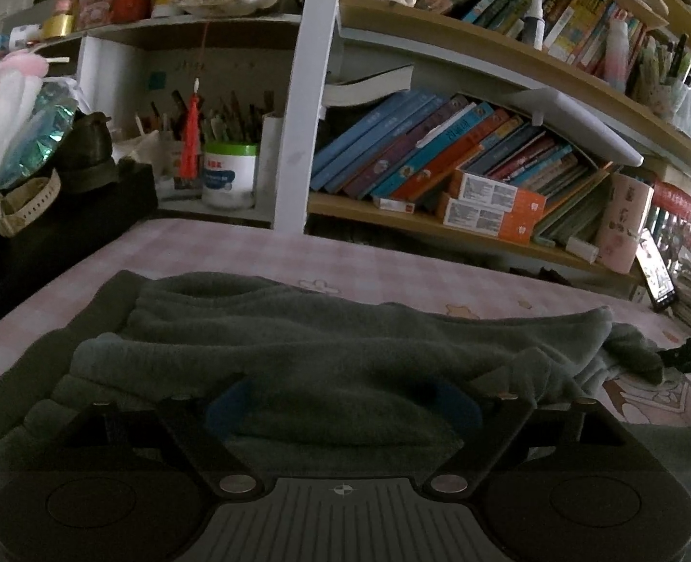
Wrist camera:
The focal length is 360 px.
The image puts the dark bag at pixel 45,227 at a depth of 10.7 inches.
The estimated distance from the dark bag at pixel 45,227 to pixel 115,259 is 3.6 inches.
Pixel 326,527 and pixel 376,266 differ in depth, and the closer of them is pixel 326,527.
